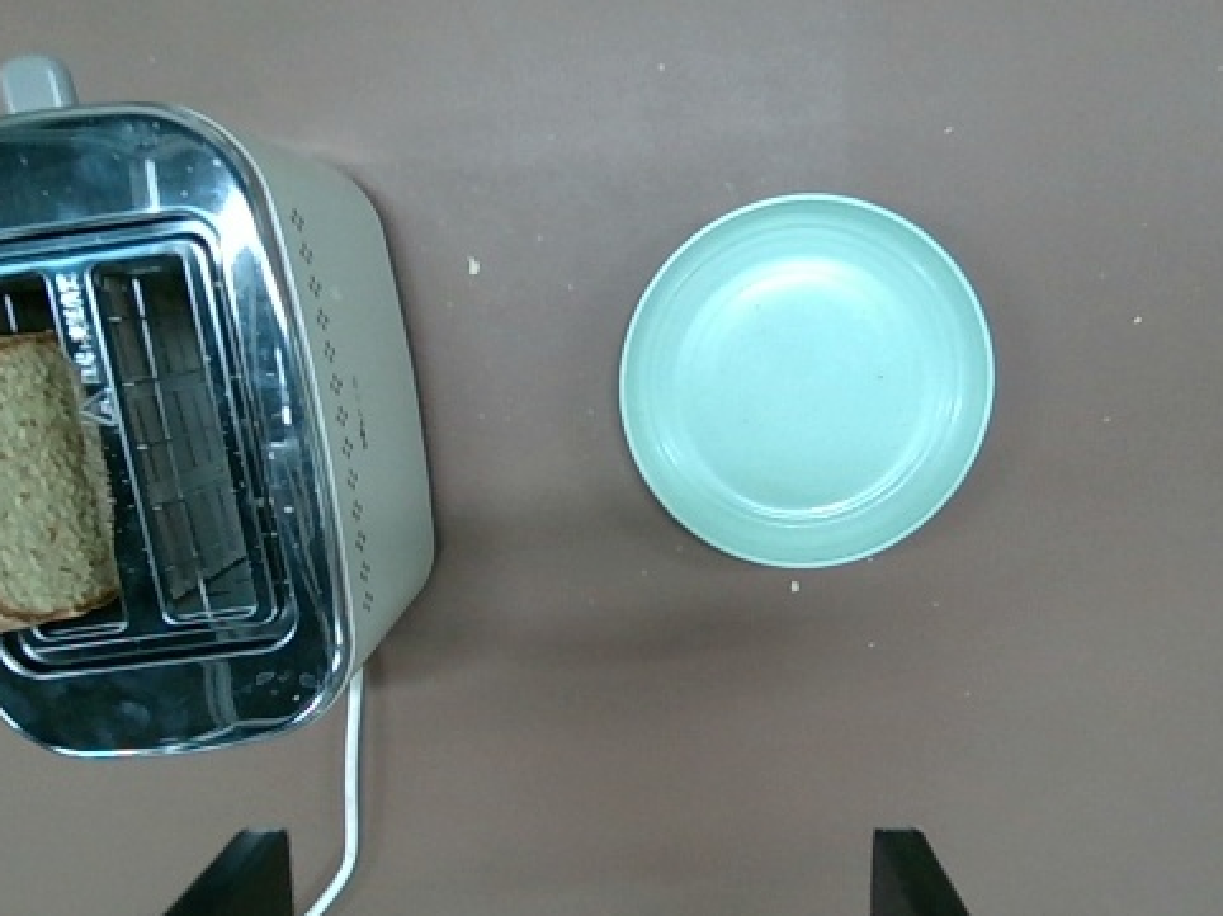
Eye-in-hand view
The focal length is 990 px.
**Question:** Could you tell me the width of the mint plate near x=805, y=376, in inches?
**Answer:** 7.8 in

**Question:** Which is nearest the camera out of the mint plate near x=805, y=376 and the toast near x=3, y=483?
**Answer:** Should be the toast.

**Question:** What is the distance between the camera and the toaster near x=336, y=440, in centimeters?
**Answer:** Roughly 38.8 cm from the viewpoint.

